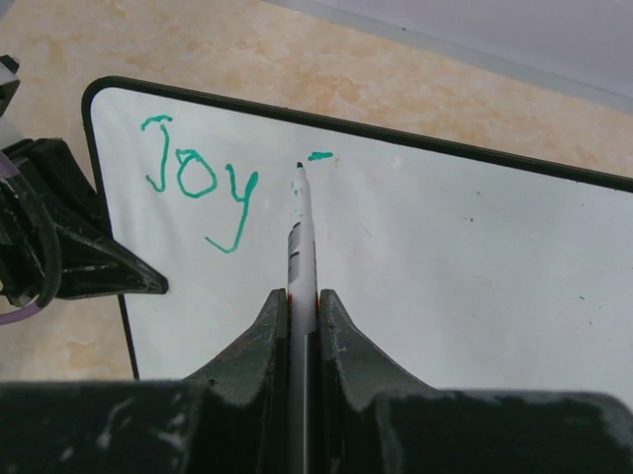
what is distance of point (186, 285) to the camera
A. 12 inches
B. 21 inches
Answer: A
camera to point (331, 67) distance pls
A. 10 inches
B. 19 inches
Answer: B
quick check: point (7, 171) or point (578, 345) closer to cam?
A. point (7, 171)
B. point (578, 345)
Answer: A
